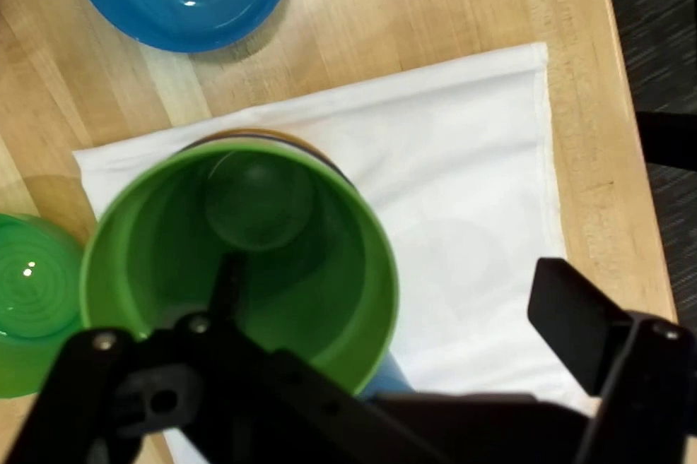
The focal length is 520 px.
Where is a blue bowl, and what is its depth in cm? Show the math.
Location: (189, 8)
Edge pixels: (97, 8), (273, 8)
Apparent size = 273 - 97 = 176 px
Actual size ≈ 10.0 cm
Distance = focal length * actual size / apparent size = 520 * 10.0 / 176 = 29.5 cm
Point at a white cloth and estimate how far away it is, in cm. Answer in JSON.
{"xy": [434, 133], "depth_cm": 34.0}
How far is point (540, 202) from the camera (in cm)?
35.3
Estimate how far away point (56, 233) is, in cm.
34.0
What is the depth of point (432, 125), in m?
0.338
